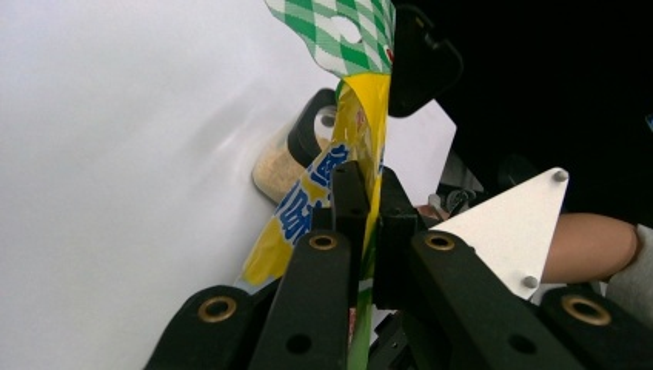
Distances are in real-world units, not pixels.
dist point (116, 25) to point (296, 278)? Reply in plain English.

Somewhere around 0.300 metres.

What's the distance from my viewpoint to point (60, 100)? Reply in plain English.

Roughly 0.226 metres from the viewpoint.

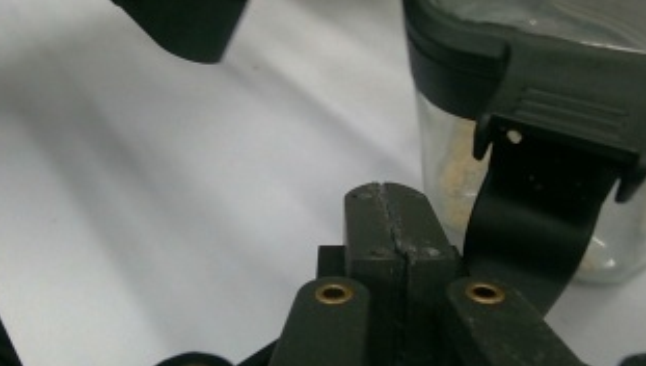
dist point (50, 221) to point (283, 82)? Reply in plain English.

Somewhere around 0.118 metres.

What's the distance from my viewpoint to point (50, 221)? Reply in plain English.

Roughly 0.200 metres from the viewpoint.

